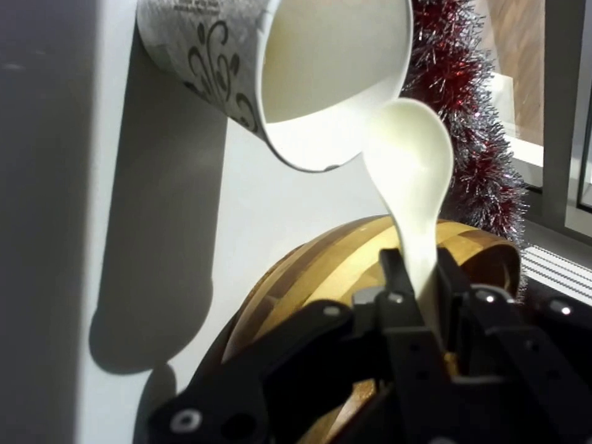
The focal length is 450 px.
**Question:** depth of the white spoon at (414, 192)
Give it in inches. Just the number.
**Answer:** 6.5

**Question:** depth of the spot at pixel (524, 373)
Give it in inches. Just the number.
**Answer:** 3.4

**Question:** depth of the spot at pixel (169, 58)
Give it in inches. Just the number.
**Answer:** 8.3

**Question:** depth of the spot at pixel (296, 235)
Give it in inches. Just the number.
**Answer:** 14.8

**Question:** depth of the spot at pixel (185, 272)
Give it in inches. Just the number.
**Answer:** 12.4

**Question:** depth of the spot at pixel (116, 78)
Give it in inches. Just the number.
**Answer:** 9.3

